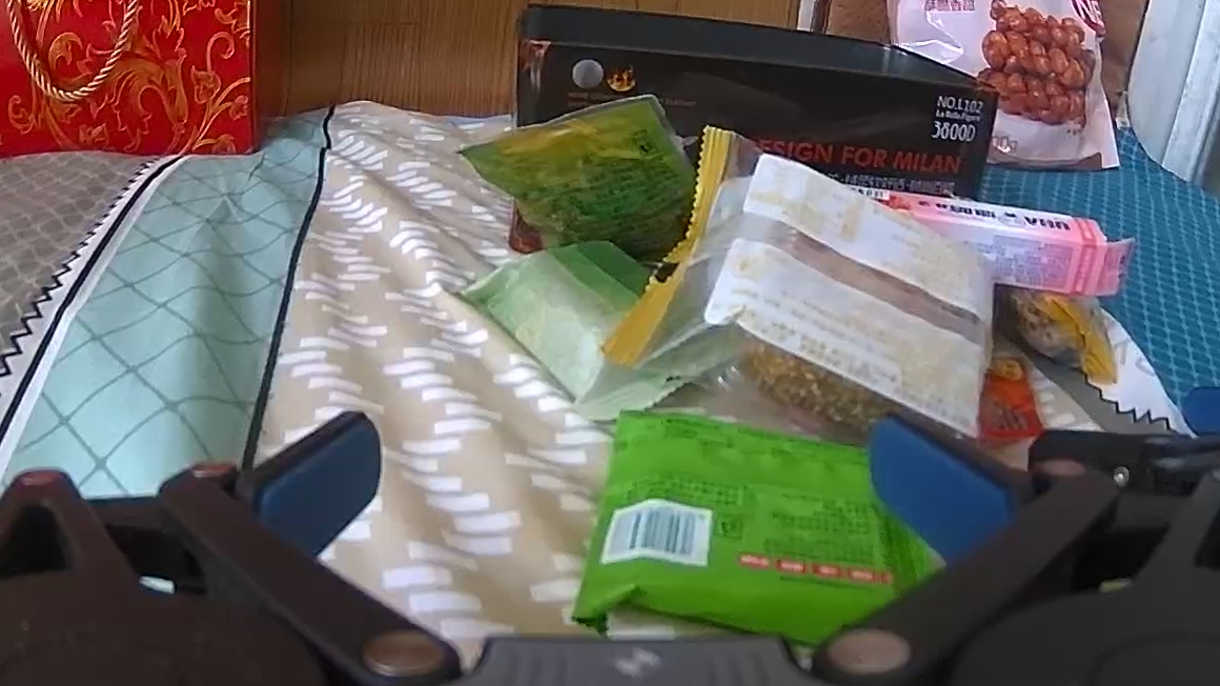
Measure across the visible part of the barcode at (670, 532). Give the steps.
Real size ≈ 2.2 cm
Opposite edges: (608, 530), (710, 534)
Size in pixels = √((710 − 608)² + (534 − 530)²) = 102 px
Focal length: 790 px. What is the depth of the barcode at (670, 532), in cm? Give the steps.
Distance from the camera = focal length × real size ÷ size in pixels = 790 × 2.2 ÷ 102 = 17.0 cm
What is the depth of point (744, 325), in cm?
19.0
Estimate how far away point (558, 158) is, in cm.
25.2
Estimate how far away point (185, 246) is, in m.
0.26
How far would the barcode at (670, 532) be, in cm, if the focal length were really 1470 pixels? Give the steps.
Distance from the camera = focal length × real size ÷ size in pixels = 1470 × 2.2 ÷ 102 = 31.7 cm
